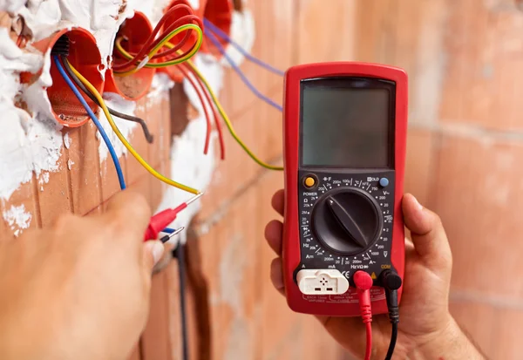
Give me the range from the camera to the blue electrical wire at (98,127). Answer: 500 millimetres
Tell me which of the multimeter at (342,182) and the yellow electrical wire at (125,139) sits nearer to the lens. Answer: the yellow electrical wire
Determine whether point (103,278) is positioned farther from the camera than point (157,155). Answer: nope
